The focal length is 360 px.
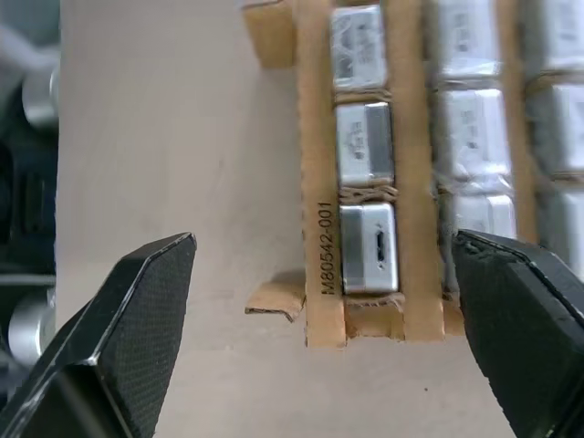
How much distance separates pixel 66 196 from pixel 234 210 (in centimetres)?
10.6

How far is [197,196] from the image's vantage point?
8.07 inches

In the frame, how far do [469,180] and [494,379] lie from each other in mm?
88

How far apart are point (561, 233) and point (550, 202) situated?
1.3 cm

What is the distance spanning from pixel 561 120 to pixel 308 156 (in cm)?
10.2

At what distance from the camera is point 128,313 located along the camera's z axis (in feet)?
0.206

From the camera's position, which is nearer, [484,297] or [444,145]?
[484,297]

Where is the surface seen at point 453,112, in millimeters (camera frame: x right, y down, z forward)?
(69, -43, 148)

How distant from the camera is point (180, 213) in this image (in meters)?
0.206

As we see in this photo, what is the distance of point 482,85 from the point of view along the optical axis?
14.8cm

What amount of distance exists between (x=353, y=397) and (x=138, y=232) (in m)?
0.146

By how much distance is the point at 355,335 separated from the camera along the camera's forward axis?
0.490 ft

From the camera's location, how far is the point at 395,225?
15.5 centimetres

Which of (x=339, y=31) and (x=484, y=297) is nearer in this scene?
(x=484, y=297)

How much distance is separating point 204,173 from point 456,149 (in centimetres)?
13.0

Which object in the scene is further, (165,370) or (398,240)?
(398,240)

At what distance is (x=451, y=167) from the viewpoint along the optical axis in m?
0.147

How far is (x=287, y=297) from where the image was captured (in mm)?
155

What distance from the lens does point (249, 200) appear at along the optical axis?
201mm

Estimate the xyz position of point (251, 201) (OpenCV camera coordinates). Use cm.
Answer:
(-2.0, -0.9, 20.0)

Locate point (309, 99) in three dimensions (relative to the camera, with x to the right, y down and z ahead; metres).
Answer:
(0.010, -0.055, 0.168)
